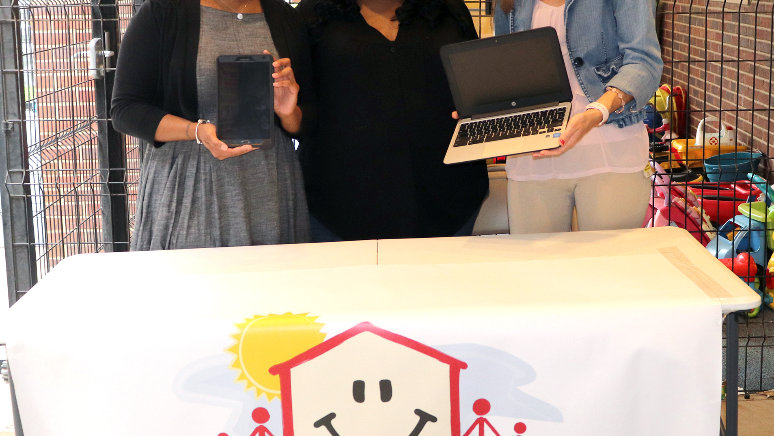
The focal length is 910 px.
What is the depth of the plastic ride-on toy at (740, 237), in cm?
398.6
